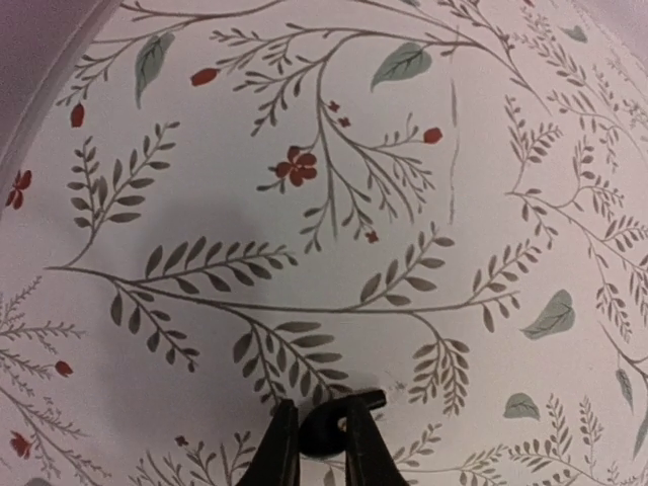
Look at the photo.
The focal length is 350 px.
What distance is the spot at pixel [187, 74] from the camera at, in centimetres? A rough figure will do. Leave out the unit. 11
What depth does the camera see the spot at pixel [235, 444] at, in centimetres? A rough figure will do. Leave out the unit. 10
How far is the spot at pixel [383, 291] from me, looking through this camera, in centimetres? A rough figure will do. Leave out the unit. 11
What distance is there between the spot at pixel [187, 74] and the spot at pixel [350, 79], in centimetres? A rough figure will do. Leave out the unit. 6
